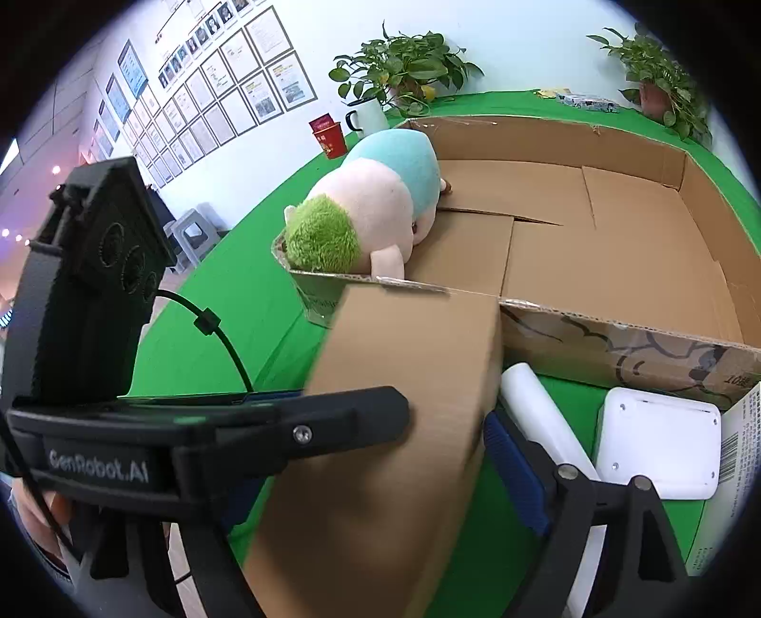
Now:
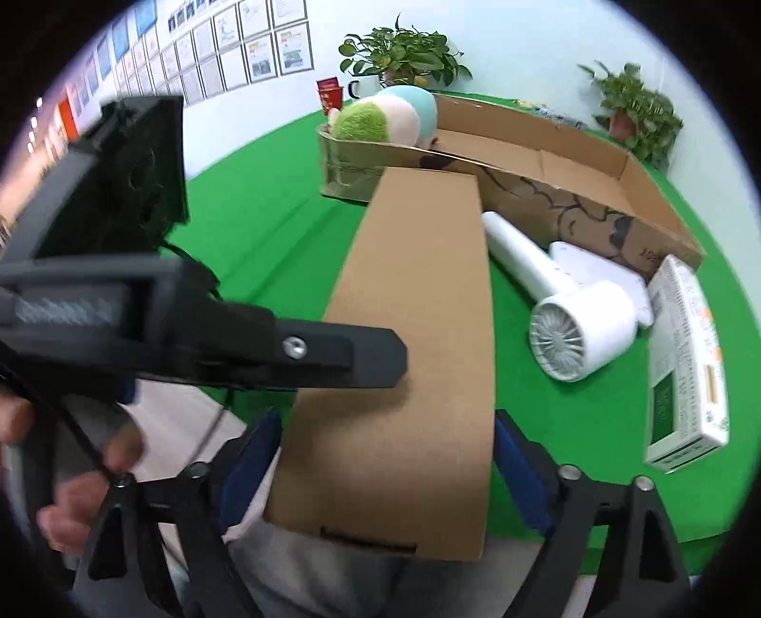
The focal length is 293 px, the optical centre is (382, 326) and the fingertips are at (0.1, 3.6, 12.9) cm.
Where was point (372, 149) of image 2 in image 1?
[333, 282]
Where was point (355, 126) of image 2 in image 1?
[305, 248]
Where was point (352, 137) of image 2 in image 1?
[307, 265]
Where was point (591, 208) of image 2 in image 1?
[670, 345]
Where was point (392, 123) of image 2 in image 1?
[361, 221]
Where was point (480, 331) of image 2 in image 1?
out of view
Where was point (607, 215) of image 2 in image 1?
[692, 350]
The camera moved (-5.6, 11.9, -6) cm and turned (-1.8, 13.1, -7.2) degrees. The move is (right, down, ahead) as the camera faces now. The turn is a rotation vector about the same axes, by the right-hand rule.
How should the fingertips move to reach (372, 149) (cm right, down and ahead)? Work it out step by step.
Match in image 1: (333, 282)
Lens distortion: too large to triangulate
Depth by eye ≈ 22.4 cm
Right of the camera ≈ -0.9 cm
Down from the camera ≈ -15.6 cm
From the fingertips = (right, down, depth) - fingertips = (-0.9, -15.6, 22.4) - (0.1, 3.6, 12.9) = (-1.0, -19.2, 9.5) cm
Between the fingers? no
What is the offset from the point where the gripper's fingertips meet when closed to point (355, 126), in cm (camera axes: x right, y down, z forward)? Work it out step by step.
Match in image 1: (305, 248)
Lens distortion: significant, but it mostly cancels in the depth
Corrected for the turn = (305, 248) rotated by (1.8, -13.1, 7.2) degrees = (239, 216)
Disparity in x = 239 - 355 = -116 px
Pixels from centre = 239 - 382 = -143 px
Depth = (focal length · move right - pixels from centre · move ahead) / disparity = (293 · (-5.6) - (-143) · (-6)) / (-116) = (-1640.8 - 858) / (-116) = -2498.8 / (-116) = 21.5 cm
Right of the camera ≈ -2.5 cm
Down from the camera ≈ -17.7 cm
From the fingertips = (right, down, depth) - fingertips = (-2.5, -17.7, 21.5) - (0.1, 3.6, 12.9) = (-2.6, -21.3, 8.6) cm
Between the fingers? no
